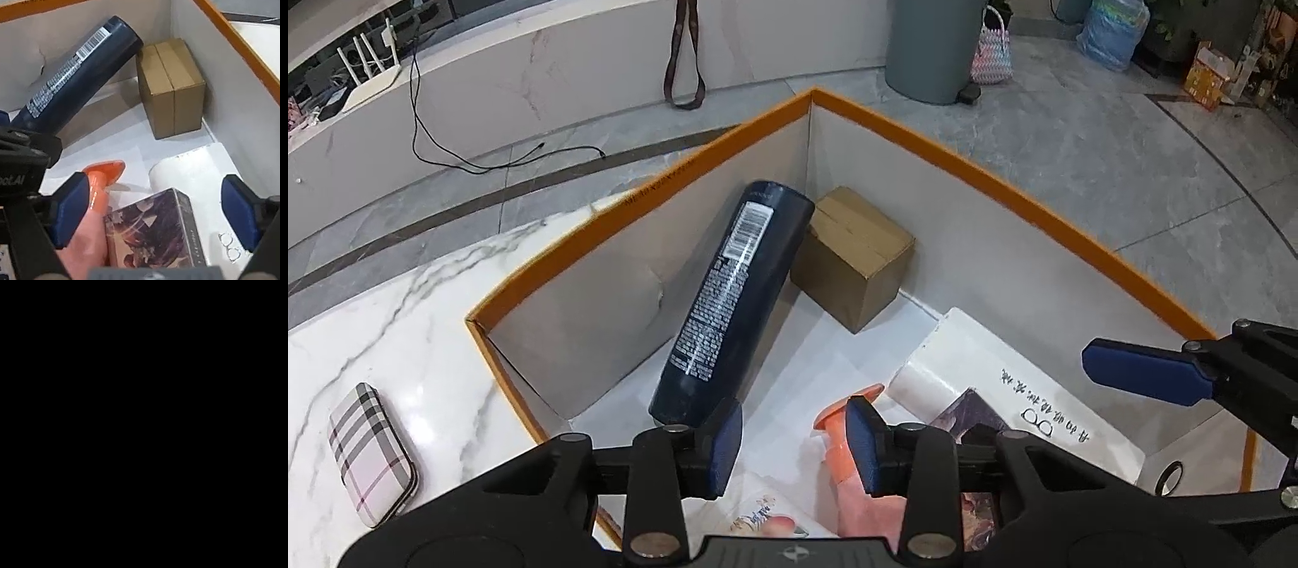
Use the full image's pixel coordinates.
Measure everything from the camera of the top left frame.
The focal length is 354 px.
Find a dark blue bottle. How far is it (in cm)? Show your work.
Location: (77, 72)
Opposite edges: (61, 66), (92, 97)
Apparent size = sqrt((92 - 61)^2 + (97 - 66)^2) = 44 px
Real size: about 3.5 cm
Depth = focal length * real size / apparent size = 354 * 3.5 / 44 = 28.2 cm
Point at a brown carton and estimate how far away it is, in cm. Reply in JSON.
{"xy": [171, 91], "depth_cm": 26.0}
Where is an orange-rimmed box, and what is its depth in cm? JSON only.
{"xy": [253, 64], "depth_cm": 20.5}
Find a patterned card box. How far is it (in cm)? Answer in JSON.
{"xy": [157, 232], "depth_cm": 20.1}
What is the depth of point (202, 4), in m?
0.250
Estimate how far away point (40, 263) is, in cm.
6.2
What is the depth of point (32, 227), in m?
0.077
